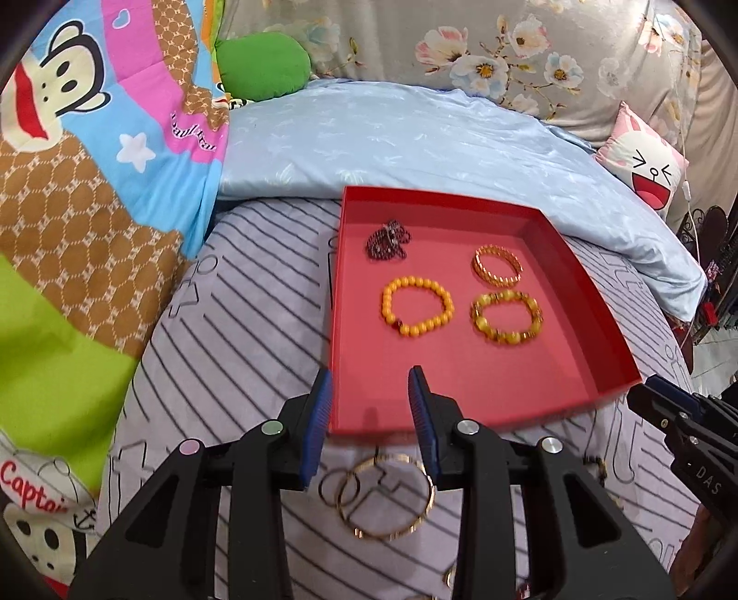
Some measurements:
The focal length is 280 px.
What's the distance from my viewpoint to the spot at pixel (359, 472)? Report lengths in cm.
Approx. 15.4 cm
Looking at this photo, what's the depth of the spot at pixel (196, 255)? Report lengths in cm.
Approx. 27.9 cm
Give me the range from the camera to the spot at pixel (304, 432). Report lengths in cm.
Approx. 7.6 cm
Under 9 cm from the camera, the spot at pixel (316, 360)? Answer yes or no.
No
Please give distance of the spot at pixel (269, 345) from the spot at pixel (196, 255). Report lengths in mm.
Approx. 165 mm
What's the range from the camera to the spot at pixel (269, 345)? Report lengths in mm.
Approx. 207 mm
